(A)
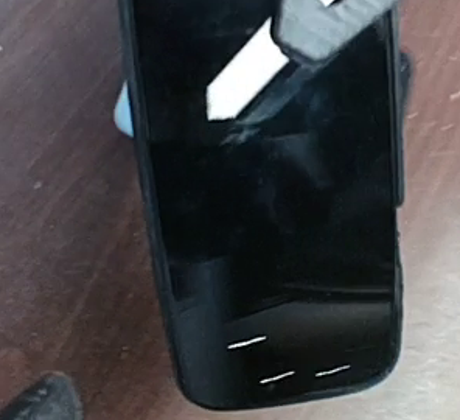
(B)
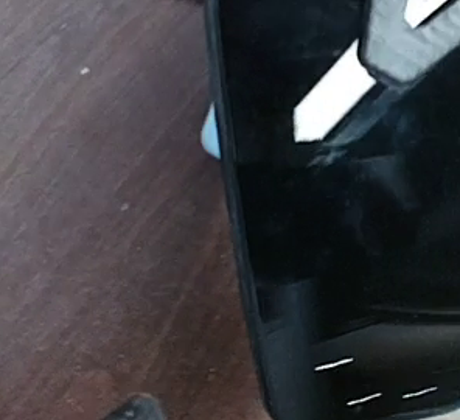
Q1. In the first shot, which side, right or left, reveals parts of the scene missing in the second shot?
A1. Right.

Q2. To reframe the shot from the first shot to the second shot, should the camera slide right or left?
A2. Left.

